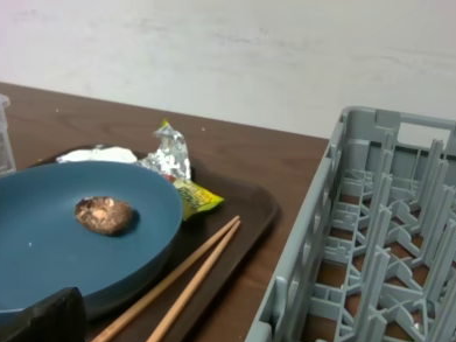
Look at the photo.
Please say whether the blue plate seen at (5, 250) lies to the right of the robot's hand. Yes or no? No
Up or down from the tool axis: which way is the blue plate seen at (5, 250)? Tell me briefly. Move down.
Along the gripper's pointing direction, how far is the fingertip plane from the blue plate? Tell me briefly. Close to 20.5 cm.
